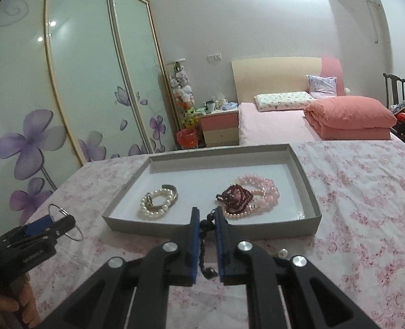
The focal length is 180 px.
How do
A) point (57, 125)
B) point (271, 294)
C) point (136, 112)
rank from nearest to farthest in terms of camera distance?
1. point (271, 294)
2. point (57, 125)
3. point (136, 112)

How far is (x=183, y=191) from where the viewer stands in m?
0.330

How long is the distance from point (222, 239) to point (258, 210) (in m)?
0.179

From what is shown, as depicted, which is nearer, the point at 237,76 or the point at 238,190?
the point at 238,190

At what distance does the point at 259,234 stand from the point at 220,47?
90.15 inches

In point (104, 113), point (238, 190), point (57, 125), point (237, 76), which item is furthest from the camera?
point (237, 76)

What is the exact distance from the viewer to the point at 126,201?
324 mm

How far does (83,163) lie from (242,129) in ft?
3.973

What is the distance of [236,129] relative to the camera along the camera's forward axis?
202.3 cm

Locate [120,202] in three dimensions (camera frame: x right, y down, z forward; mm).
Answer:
(-158, 71, 310)

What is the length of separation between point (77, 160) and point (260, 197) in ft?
3.528

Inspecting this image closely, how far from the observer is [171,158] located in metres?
0.415

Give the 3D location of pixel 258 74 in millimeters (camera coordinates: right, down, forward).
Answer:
(683, -1097, 1896)

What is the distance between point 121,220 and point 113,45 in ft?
5.474

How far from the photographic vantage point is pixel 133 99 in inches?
59.95

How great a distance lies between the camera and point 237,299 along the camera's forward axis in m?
0.143

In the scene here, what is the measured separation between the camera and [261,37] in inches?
66.69

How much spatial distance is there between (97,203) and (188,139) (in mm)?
1793

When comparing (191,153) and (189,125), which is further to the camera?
(189,125)

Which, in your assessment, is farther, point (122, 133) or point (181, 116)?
point (181, 116)

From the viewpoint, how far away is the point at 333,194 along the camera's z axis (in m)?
0.230

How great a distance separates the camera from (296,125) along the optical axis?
4.161ft

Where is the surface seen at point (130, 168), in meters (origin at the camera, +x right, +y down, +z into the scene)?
(-0.205, 0.012, 0.478)
